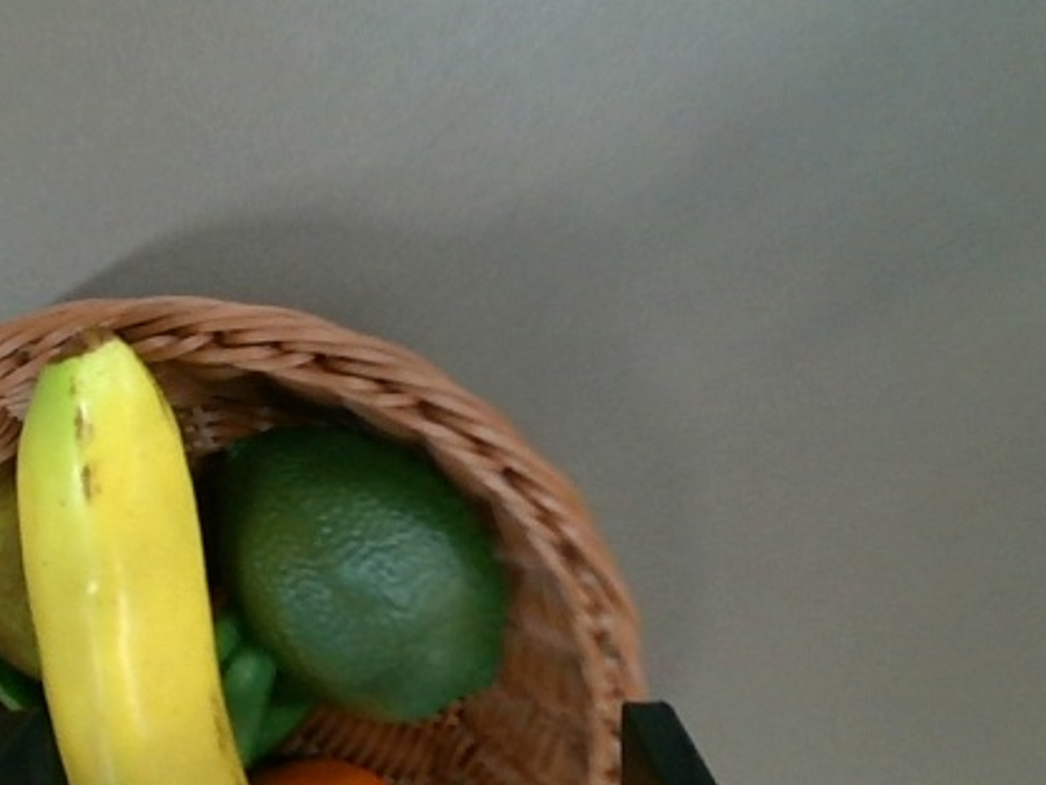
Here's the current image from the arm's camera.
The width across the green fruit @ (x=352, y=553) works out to 6 centimetres.
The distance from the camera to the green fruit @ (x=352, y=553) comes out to 23 centimetres.
